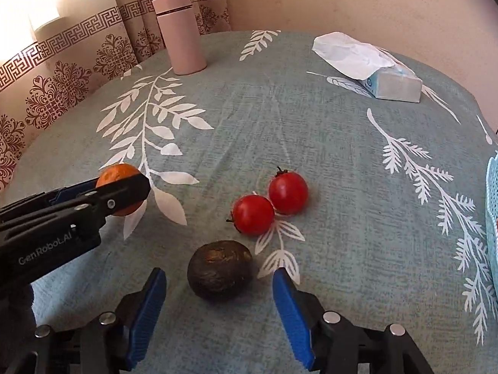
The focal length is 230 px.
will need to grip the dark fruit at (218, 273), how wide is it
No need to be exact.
~37 millimeters

